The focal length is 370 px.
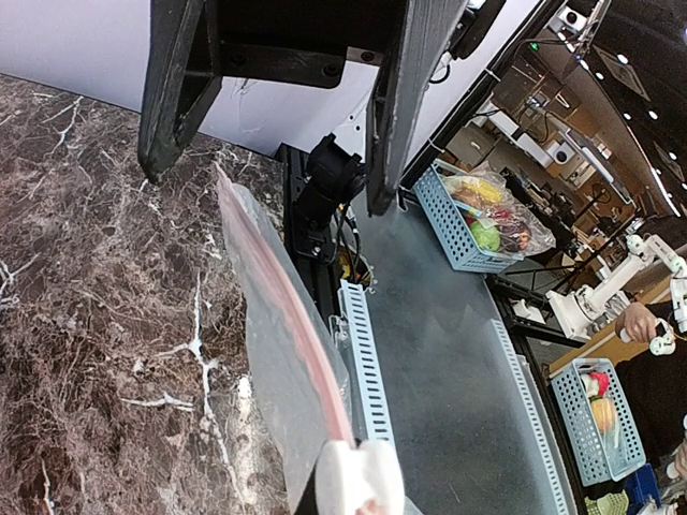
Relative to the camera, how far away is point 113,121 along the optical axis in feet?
1.661

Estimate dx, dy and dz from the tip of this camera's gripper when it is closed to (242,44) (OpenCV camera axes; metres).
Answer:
(-0.040, -0.141, 0.036)

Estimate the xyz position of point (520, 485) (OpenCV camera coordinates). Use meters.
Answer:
(0.287, 0.350, 0.447)

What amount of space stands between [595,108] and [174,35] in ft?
17.974

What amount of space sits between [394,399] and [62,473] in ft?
1.259

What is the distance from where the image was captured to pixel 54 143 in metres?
0.410

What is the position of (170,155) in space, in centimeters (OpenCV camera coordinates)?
(-4.5, -2.9, 9.2)

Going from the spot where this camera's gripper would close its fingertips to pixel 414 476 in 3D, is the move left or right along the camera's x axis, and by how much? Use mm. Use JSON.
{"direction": "right", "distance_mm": 93}

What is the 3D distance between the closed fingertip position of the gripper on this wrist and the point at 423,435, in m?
0.397

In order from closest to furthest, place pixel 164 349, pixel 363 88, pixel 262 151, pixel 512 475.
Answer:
pixel 164 349
pixel 512 475
pixel 363 88
pixel 262 151

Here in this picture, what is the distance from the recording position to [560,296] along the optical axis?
35.88 inches

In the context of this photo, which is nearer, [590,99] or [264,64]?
[264,64]

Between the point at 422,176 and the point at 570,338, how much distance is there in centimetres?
59.1

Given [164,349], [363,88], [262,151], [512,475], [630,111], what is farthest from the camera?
[630,111]

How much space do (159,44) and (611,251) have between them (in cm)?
505.7

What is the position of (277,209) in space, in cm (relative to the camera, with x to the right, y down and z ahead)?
(-9.1, -8.0, 58.4)

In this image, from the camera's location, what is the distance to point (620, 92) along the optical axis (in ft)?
11.349

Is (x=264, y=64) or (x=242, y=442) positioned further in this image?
(x=242, y=442)

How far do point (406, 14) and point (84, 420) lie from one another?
354 mm

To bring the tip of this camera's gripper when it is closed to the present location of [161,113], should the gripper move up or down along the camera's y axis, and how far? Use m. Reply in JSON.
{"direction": "up", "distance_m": 0.092}

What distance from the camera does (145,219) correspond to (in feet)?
1.402

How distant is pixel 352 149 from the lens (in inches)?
19.36

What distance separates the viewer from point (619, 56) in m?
3.135

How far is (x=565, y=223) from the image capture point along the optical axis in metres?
3.688

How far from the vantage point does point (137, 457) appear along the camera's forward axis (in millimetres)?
254

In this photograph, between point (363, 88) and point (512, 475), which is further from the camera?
point (363, 88)

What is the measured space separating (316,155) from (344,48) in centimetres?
38.0
